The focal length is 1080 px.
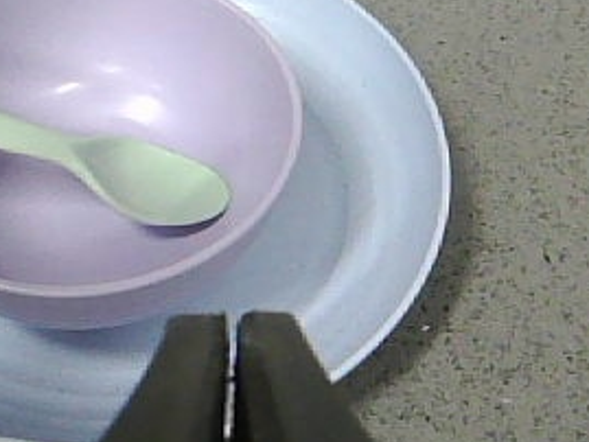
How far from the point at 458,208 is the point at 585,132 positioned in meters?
0.068

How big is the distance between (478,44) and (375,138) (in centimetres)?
8.7

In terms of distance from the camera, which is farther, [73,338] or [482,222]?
[482,222]

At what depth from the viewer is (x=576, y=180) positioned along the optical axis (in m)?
0.413

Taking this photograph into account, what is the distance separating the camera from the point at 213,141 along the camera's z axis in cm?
37.9

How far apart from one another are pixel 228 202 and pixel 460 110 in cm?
11.4

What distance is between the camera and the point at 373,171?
39.2 cm

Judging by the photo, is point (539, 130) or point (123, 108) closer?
point (123, 108)

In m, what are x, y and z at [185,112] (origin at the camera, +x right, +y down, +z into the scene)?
(-0.039, -0.039, 0.385)

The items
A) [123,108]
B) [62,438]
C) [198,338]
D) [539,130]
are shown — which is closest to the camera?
[198,338]

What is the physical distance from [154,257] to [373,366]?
0.080 meters

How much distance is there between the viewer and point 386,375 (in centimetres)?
35.7

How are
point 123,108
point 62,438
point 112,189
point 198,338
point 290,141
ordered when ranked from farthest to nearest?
1. point 123,108
2. point 112,189
3. point 290,141
4. point 62,438
5. point 198,338

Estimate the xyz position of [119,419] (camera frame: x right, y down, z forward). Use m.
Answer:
(-0.015, 0.017, 0.093)

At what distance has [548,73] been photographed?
0.447 m

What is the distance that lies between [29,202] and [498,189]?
0.171 metres

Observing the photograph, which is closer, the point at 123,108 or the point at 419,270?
the point at 419,270

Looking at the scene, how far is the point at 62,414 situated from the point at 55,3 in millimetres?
143

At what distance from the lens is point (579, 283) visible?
0.385 meters

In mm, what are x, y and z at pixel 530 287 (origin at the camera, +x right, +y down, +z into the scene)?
(81, 23, 382)

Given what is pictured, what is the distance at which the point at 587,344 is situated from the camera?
0.370 meters

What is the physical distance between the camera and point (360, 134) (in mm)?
401

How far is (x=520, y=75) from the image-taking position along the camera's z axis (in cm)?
44.5
